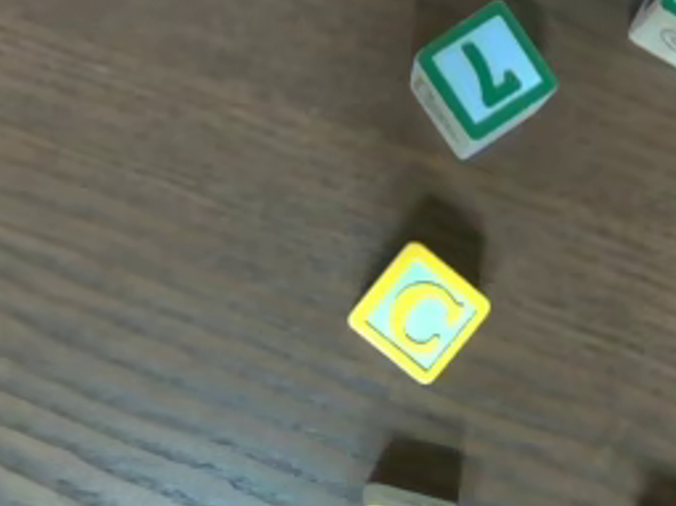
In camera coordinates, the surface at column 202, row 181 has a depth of 27.5cm.
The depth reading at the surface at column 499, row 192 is 27.2cm.
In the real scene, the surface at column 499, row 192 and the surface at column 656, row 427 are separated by 9.0cm, point to point.
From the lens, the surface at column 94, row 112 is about 27.7cm away.
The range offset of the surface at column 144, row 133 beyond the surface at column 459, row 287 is 3.7cm.
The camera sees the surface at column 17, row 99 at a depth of 27.8cm.
